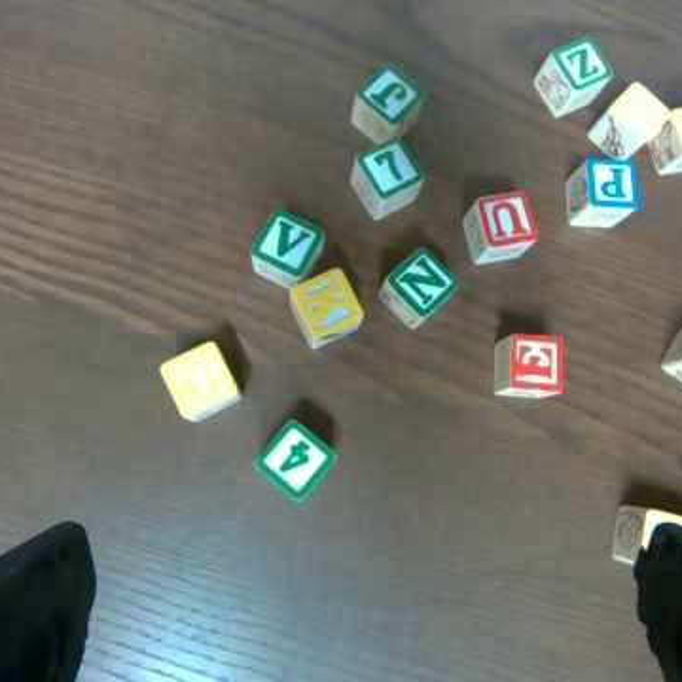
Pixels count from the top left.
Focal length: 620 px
Query: I want to know how far the wooden block at pixel (389, 101) is from the camera. Report lengths in inches.
Result: approximately 13.7 inches
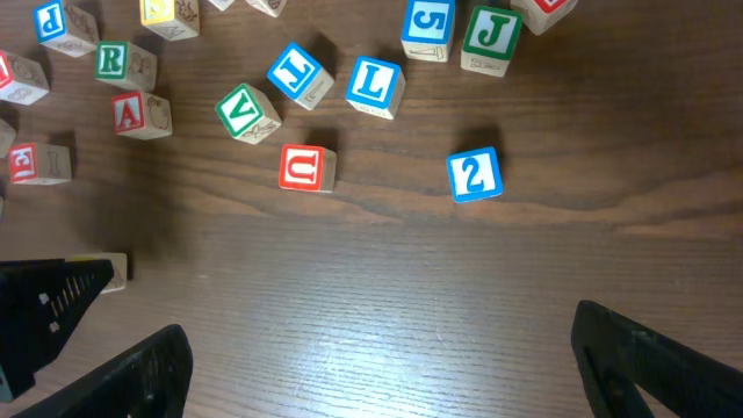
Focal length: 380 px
Query: I want to know how far the blue-bordered cube at pixel (300, 77) is from the camera. Report lengths in inches.
Result: approximately 10.0 inches
